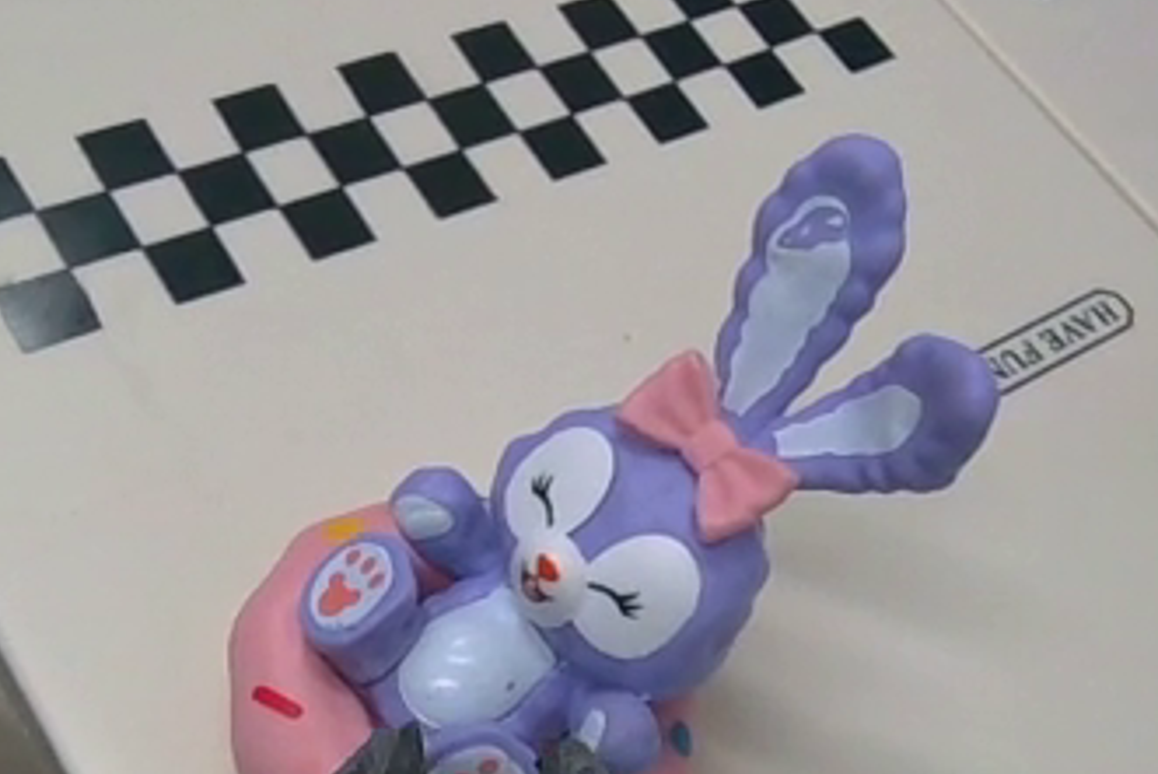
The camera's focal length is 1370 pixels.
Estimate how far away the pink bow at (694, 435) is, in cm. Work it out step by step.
True size ≈ 2.0 cm
Edge pixels: (650, 379), (757, 517)
Apparent size = √((757 − 650)² + (517 − 379)²) = 175 px
Distance from the camera = focal length × true size ÷ apparent size = 1370 × 2.0 ÷ 175 = 15.7 cm
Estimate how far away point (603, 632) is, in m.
0.158
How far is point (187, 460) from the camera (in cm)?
20.2
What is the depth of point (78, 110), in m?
0.225
